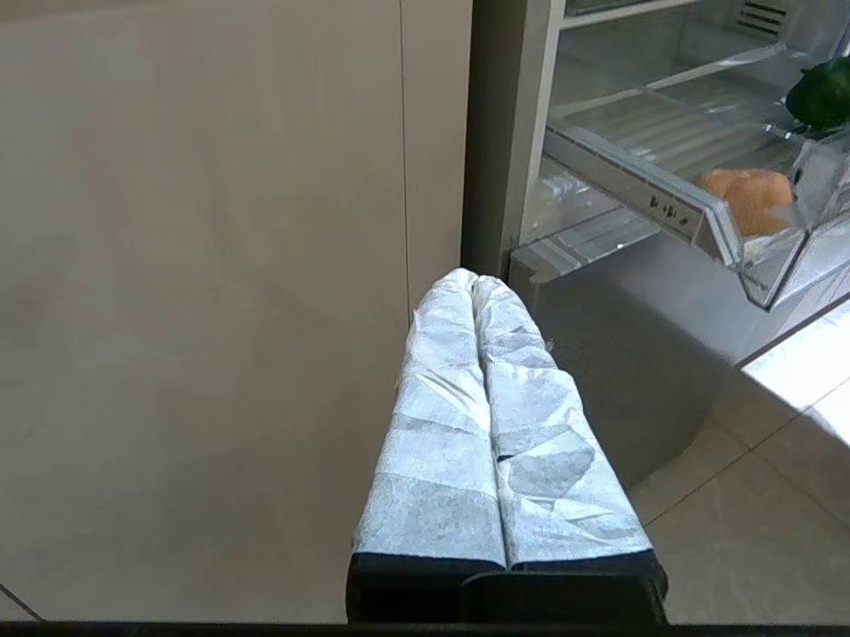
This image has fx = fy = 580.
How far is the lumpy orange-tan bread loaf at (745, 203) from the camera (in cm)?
53.5
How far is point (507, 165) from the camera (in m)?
0.570
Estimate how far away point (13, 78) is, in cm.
32.5
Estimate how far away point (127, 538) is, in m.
0.617
